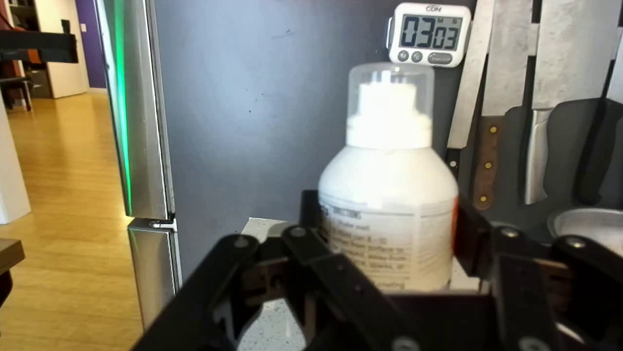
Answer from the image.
Is it the case that the surface at 159,86 lies farther from the camera than the bottle near 389,171? Format: JSON
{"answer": true}
In this picture, how far from the camera is the dark panel near 243,107? Report lengths in centimeters. Format: JSON
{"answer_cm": 45.1}
farther from camera: the surface at 214,166 or the surface at 400,142? Format: JSON
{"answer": "surface at 214,166"}
the surface at 146,26 vs the surface at 192,202, which is further away
Format: JSON
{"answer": "surface at 192,202"}
Distance, the bottle near 389,171 to the dark panel near 243,107? Report lengths in centimeters. Format: JSON
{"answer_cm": 35.3}
Guess how far the surface at 494,103 is from the lens. Report lengths in centimeters. Format: JSON
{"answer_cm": 41.1}
Given 1400 centimeters, is the surface at 98,98 nearer the camera than that? Format: JSON
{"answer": true}
